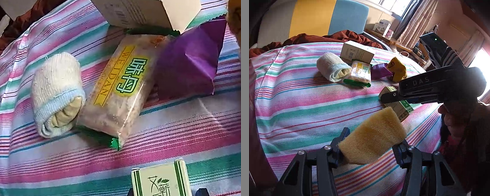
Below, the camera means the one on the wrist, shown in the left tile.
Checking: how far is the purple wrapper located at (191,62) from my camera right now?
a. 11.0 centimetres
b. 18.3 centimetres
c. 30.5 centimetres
a
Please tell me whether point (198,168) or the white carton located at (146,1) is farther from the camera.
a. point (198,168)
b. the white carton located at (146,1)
b
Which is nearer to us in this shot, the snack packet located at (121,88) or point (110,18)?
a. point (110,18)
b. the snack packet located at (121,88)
b
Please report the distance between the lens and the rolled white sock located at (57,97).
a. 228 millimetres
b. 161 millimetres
b
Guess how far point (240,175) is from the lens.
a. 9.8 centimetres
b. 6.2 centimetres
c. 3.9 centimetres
a
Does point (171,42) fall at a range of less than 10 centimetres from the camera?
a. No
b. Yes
a
